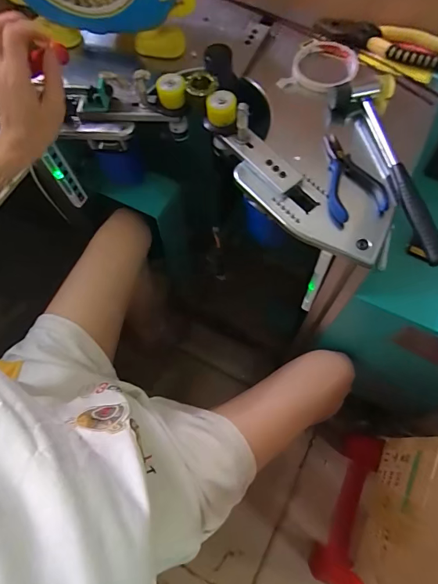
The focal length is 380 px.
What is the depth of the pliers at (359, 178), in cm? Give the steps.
Edges: (335, 137), (336, 227)
Real span parallel to the image plane ≈ 10.9 cm
Apparent span = sqrt((336 - 335)^2 + (227 - 137)^2) = 90 px
Depth = focal length * real span / apparent span = 380 * 10.9 / 90 = 46.0 cm
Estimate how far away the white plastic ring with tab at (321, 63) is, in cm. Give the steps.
Edges: (279, 79), (354, 78)
Real span parallel to the image plane ≈ 10.3 cm
Apparent span = sqrt((354 - 279)^2 + (79 - 78)^2) = 75 px
Depth = focal length * real span / apparent span = 380 * 10.3 / 75 = 52.2 cm
